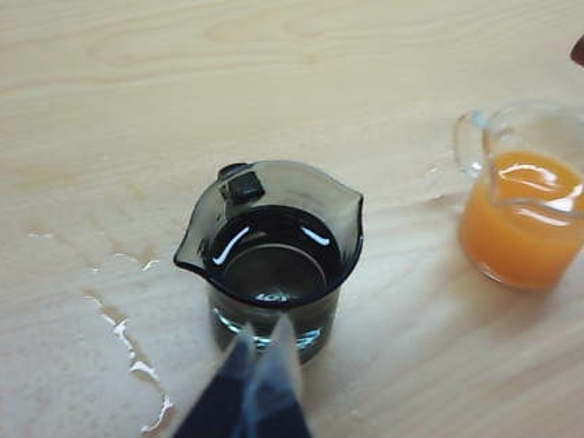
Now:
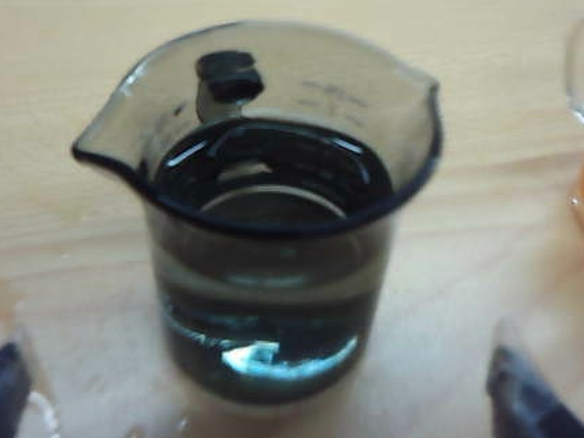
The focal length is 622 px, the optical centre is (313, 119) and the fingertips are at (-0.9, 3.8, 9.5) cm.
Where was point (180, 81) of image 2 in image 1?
[219, 203]
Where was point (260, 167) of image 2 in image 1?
[263, 236]
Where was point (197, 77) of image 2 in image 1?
[227, 194]
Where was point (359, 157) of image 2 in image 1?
[322, 232]
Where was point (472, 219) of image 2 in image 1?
[395, 245]
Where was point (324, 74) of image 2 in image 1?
[300, 187]
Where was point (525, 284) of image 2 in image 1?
[425, 287]
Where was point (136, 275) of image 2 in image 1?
[192, 299]
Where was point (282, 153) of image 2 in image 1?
[276, 227]
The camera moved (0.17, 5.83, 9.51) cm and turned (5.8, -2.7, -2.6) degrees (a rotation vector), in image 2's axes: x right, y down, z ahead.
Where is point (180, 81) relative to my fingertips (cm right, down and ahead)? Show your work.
Match in image 1: (219, 203)
Lens distortion: small
With the camera's turn undone = (219, 203) rotated by (-5.8, 2.7, 2.6) degrees = (242, 264)
Parallax in y = 264 - 81 = 183 px
Pixels from centre = 264 - 119 = 145 px
Depth = (focal length * move down - pixels from centre * move ahead) / parallax = (622 * 5.83 - 145 * 9.51) / 183 = (3626.26 - 1378.95) / 183 = 2247.31 / 183 = 12.3 cm
Right of the camera = (x - centre x) * depth / focal length = (180 - 313) * 12.3 / 622 = -2.6 cm
Down from the camera = (y - centre y) * depth / focal length = (81 - 119) * 12.3 / 622 = -0.8 cm
From the fingertips = (right, down, depth) - fingertips = (-2.6, -0.8, 12.3) - (-0.9, 3.8, 9.5) = (-1.7, -4.6, 2.8) cm
If I closed now, would that point be between the fingertips? no
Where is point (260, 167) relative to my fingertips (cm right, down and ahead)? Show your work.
Match in image 1: (263, 236)
Lens distortion: small
With the camera's turn undone = (263, 236) rotated by (-5.8, 2.7, 2.6) degrees = (285, 300)
Parallax in y = 300 - 167 = 133 px
Pixels from centre = 300 - 119 = 181 px
Depth = (focal length * move down - pixels from centre * move ahead) / parallax = (622 * 5.83 - 181 * 9.51) / 133 = (3626.26 - 1721.31) / 133 = 1904.95 / 133 = 14.3 cm
Right of the camera = (x - centre x) * depth / focal length = (260 - 313) * 14.3 / 622 = -1.2 cm
Down from the camera = (y - centre y) * depth / focal length = (167 - 119) * 14.3 / 622 = 1.1 cm
From the fingertips = (right, down, depth) - fingertips = (-1.2, 1.1, 14.3) - (-0.9, 3.8, 9.5) = (-0.3, -2.7, 4.8) cm
If I closed now, would that point be between the fingertips? no
